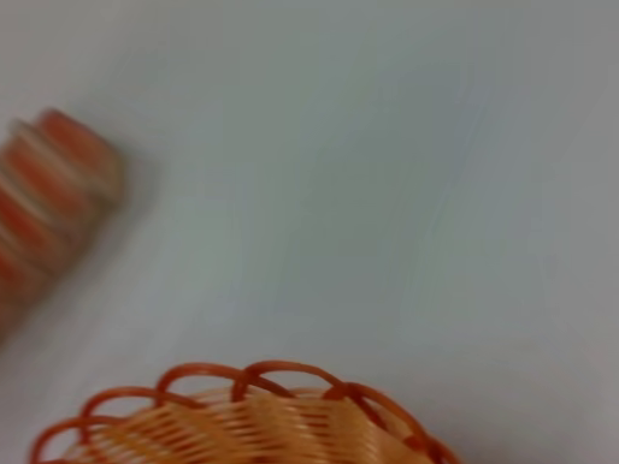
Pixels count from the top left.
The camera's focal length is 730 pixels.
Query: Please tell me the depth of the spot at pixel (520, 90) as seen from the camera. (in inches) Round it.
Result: 11 inches
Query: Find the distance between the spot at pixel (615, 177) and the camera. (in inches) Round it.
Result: 10 inches
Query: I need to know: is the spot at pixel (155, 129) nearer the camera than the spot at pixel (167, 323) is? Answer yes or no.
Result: no
